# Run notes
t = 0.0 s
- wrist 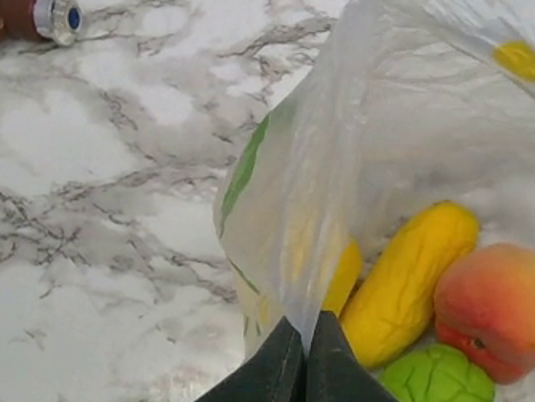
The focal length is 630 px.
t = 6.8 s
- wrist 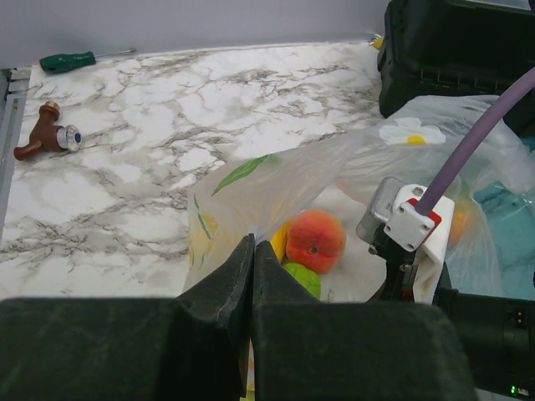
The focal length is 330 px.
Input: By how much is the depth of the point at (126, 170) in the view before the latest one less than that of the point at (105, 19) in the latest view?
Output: 0.098 meters
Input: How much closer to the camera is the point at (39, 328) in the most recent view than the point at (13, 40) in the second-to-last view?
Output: 0.475 meters
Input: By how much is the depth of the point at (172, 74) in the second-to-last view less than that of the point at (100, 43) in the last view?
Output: 0.108 meters
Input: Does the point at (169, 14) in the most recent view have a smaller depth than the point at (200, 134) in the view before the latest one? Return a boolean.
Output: false
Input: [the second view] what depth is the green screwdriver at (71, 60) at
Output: 0.566 meters
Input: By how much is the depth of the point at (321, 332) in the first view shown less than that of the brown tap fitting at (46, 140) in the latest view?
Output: 0.352 meters
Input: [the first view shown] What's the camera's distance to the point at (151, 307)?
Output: 0.421 meters
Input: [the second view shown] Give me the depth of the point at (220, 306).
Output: 0.074 meters
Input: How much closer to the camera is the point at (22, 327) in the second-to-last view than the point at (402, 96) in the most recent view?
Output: 0.098 meters
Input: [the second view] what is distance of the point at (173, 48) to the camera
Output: 0.626 meters
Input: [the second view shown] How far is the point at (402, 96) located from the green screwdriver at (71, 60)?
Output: 0.568 meters
